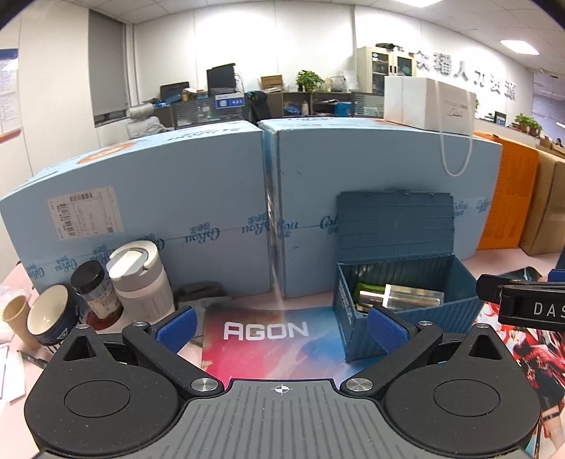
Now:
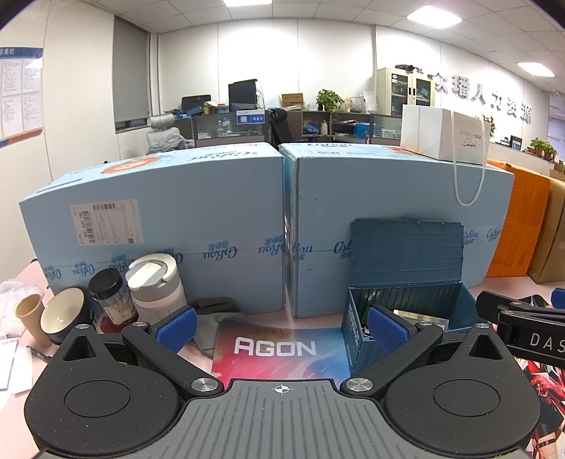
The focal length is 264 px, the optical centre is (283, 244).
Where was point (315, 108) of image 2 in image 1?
[295, 89]
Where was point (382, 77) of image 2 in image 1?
[363, 55]
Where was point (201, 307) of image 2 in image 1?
[188, 293]
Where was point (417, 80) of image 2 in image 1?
[398, 58]
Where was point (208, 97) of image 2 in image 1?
[187, 84]
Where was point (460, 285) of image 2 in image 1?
[453, 257]
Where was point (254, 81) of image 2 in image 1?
[233, 65]
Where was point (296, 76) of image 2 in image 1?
[275, 59]
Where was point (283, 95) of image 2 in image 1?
[262, 78]
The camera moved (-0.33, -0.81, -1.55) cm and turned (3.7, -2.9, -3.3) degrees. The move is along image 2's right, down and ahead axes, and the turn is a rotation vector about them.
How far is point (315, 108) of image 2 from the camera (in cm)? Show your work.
Same point in image 1: (295, 89)
Lens distortion: too large to triangulate
Depth by eye ~ 353.6 cm
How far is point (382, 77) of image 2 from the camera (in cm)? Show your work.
Same point in image 1: (363, 55)
Lens distortion: too large to triangulate
Depth by eye ~ 316.5 cm
